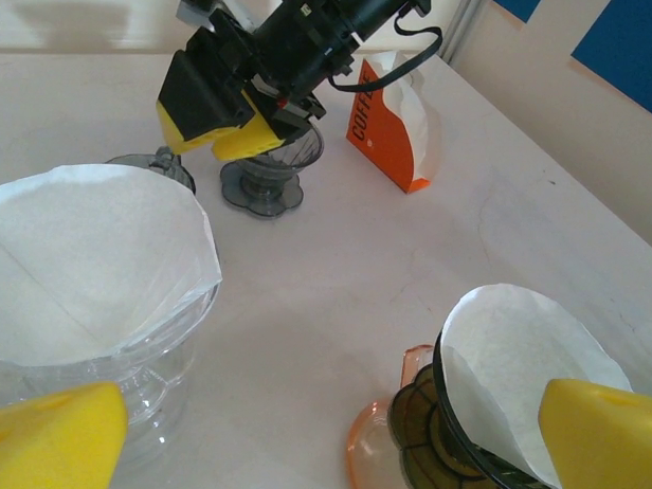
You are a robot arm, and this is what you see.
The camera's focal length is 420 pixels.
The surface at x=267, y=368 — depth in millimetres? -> 349
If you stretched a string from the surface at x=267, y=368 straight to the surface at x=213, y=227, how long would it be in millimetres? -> 162
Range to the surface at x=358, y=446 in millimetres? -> 326
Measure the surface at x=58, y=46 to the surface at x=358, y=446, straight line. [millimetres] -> 616
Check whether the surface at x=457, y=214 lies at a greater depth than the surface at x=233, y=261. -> yep
